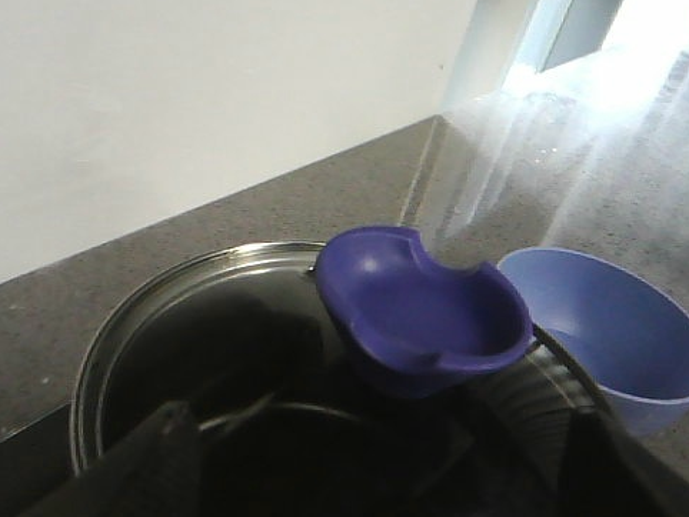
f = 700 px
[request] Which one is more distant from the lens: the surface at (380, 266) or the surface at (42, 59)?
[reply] the surface at (42, 59)
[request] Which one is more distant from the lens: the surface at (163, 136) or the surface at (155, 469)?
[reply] the surface at (163, 136)
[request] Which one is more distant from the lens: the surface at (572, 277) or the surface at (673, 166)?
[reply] the surface at (673, 166)
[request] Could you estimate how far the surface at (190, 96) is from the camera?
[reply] 0.474 m
